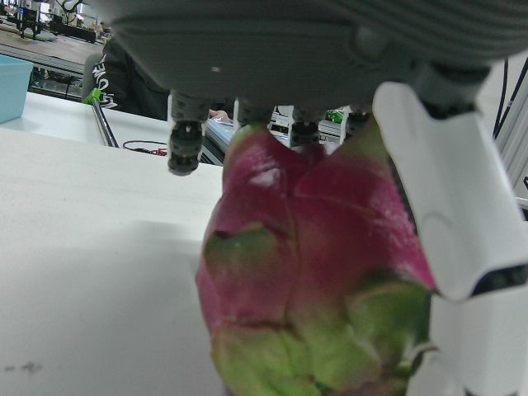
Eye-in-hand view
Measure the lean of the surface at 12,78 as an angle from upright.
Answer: ~4°
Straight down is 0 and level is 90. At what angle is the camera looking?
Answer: ~72°
